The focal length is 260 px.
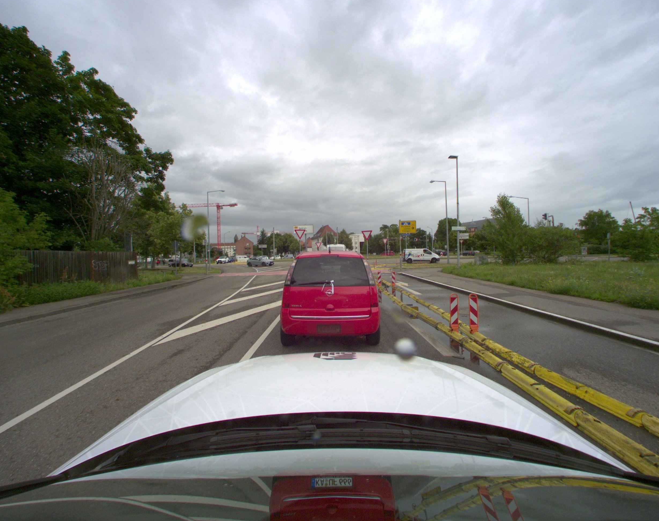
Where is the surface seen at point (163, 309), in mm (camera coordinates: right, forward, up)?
(-5321, 8475, -1541)

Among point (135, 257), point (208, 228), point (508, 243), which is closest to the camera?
point (135, 257)

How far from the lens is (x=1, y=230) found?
9.77 metres

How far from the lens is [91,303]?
9819mm

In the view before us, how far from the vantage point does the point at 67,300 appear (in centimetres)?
1071

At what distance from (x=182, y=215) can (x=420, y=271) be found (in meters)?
31.2

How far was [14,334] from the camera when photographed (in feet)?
19.7

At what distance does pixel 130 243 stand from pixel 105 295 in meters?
5.44

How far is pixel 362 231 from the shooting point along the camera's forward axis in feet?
63.4

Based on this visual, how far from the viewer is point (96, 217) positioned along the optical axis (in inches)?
572

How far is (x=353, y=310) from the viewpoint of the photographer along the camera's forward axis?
4050 millimetres

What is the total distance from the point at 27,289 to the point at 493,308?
15.0m

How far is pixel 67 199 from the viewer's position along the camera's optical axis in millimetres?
17166

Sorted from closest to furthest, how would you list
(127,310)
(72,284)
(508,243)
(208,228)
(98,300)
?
(127,310) → (98,300) → (72,284) → (508,243) → (208,228)

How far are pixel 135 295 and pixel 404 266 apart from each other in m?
22.2

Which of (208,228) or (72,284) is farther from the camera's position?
(208,228)

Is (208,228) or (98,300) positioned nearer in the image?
(98,300)

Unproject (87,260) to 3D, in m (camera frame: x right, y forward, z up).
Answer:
(-11.81, 12.83, 0.00)

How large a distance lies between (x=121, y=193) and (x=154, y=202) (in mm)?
7104

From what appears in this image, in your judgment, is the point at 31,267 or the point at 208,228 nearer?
the point at 31,267

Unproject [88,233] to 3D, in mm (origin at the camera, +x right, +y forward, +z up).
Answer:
(-16233, 17645, 1789)

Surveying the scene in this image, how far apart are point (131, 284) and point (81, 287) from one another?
328 centimetres

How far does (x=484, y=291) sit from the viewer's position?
9501mm
